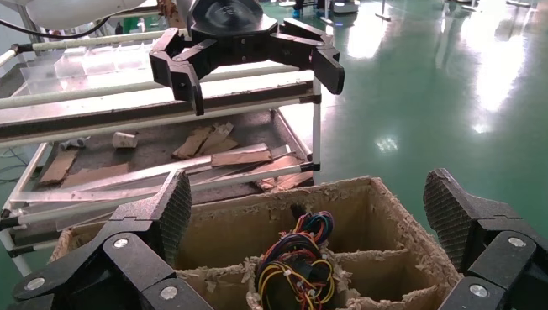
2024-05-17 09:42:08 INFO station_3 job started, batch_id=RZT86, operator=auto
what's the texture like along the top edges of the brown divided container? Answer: rough and ragged
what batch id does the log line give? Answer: RZT86
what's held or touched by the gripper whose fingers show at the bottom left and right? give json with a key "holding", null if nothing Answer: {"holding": null}
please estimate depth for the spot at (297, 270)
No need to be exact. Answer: 15 inches
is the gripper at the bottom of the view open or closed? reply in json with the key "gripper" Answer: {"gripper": "open"}
